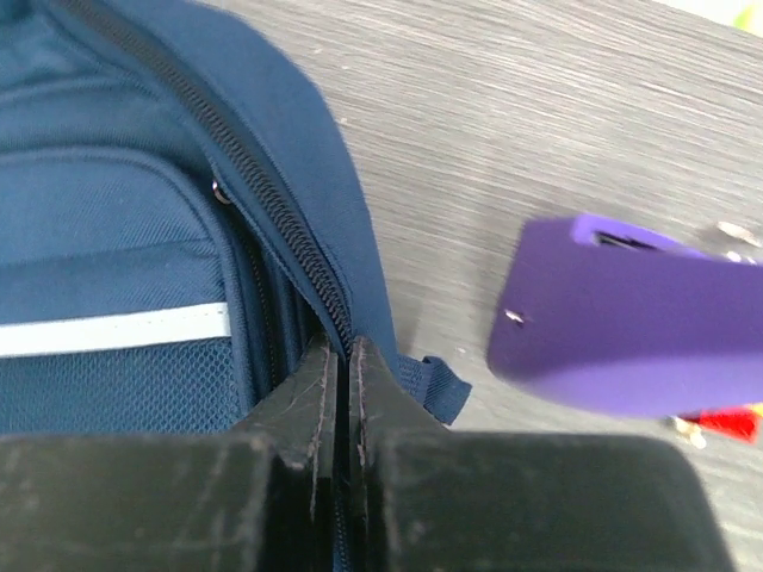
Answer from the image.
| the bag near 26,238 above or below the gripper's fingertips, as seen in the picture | Above |
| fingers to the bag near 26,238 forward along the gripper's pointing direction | 54 mm |
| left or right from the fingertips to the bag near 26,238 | Left |
